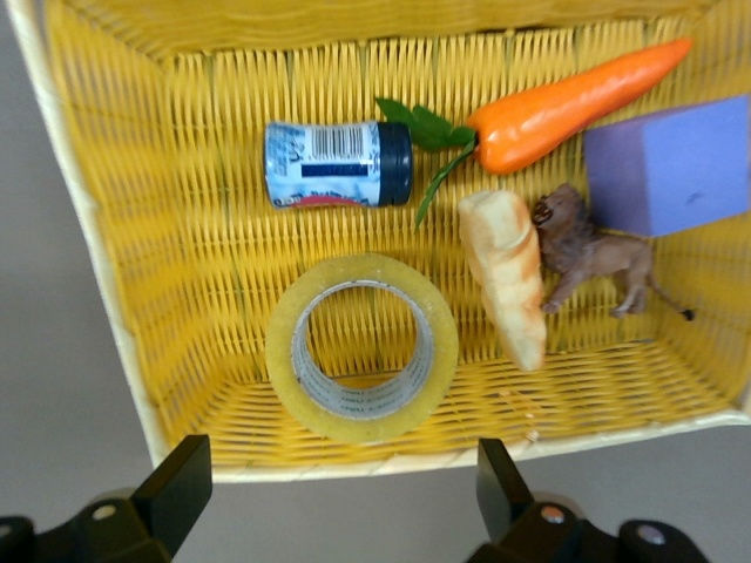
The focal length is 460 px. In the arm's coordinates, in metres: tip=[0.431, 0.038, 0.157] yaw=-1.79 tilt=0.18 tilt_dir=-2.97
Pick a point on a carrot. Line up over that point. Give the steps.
Carrot: at (512, 131)
Going straight down, the gripper lands at: (344, 306)
Error right in the image ≈ 0.098 m
Error up in the image ≈ 0.113 m
Image right, in the arm's axes = (cos(yaw), sin(yaw)) = (cos(-1.79), sin(-1.79)) = (-0.217, -0.976)
Image up, in the arm's axes = (-sin(yaw), cos(yaw)) = (0.976, -0.217)
Move = error right * image right + error up * image up = 0.098 * (-0.217, -0.976) + 0.113 * (0.976, -0.217) = (0.089, -0.120) m
Goal = tip + move = (0.431, 0.038) + (0.089, -0.120) = (0.520, -0.082) m
Length of the move = sqrt(0.089^2 + (-0.120)^2) = 0.149 m
Lined up before the move (within 0.02 m)? 0.149 >= 0.02, so no
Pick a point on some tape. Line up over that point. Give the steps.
Tape: at (343, 413)
Going straight down, the gripper lands at: (344, 306)
Error right in the image ≈ -0.002 m
Error up in the image ≈ -0.045 m
Image right, in the arm's axes = (cos(yaw), sin(yaw)) = (cos(-1.79), sin(-1.79)) = (-0.217, -0.976)
Image up, in the arm's axes = (-sin(yaw), cos(yaw)) = (0.976, -0.217)
Move = error right * image right + error up * image up = -0.002 * (-0.217, -0.976) + (-0.045) * (0.976, -0.217) = (-0.043, 0.012) m
Goal = tip + move = (0.431, 0.038) + (-0.043, 0.012) = (0.388, 0.050) m
Length of the move = sqrt((-0.043)^2 + 0.012^2) = 0.045 m
Lined up before the move (within 0.02 m)? 0.045 >= 0.02, so no
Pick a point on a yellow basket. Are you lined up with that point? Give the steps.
Yellow basket: at (160, 93)
Going straight down, the gripper lands at: (344, 306)
Error right in the image ≈ -0.101 m
Error up in the image ≈ 0.136 m
Image right, in the arm's axes = (cos(yaw), sin(yaw)) = (cos(-1.79), sin(-1.79)) = (-0.217, -0.976)
Image up, in the arm's axes = (-sin(yaw), cos(yaw)) = (0.976, -0.217)
Move = error right * image right + error up * image up = -0.101 * (-0.217, -0.976) + 0.136 * (0.976, -0.217) = (0.155, 0.069) m
Goal = tip + move = (0.431, 0.038) + (0.155, 0.069) = (0.586, 0.107) m
Length of the move = sqrt(0.155^2 + 0.069^2) = 0.170 m
Lined up (within 0.02 m)? 0.170 >= 0.02, so no
